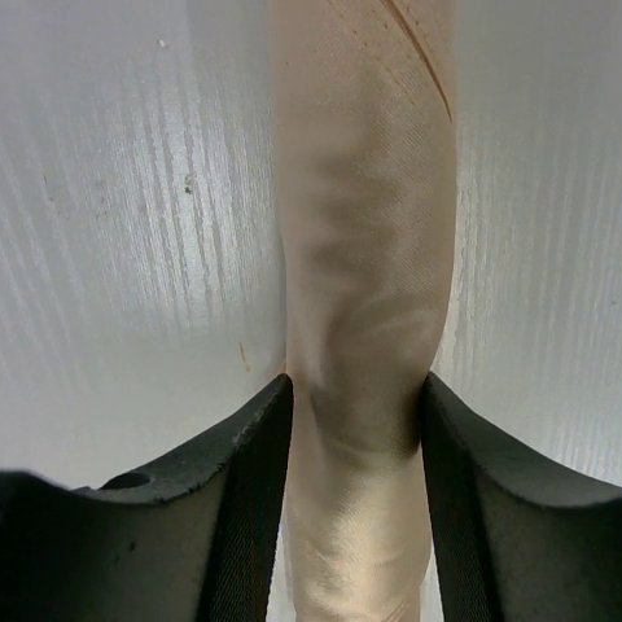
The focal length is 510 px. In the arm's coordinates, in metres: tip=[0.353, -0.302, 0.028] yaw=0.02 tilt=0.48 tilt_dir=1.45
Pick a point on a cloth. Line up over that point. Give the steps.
Cloth: pixel (366, 141)
Where the gripper would land: (351, 376)
Error right in the image ~ 0.003 m
Error up in the image ~ 0.067 m
Image right, in the arm's axes = (cos(yaw), sin(yaw)) = (cos(0.02), sin(0.02)) = (1.000, 0.020)
Image up, in the arm's axes = (-sin(yaw), cos(yaw)) = (-0.020, 1.000)
Move = error right * image right + error up * image up = 0.003 * (1.000, 0.020) + 0.067 * (-0.020, 1.000) = (0.002, 0.067) m
Goal = tip + move = (0.353, -0.302) + (0.002, 0.067) = (0.355, -0.235) m
Length of the move = sqrt(0.002**2 + 0.067**2) = 0.067 m
Lined up to begin with (within 0.02 m)? 0.067 >= 0.02, so no
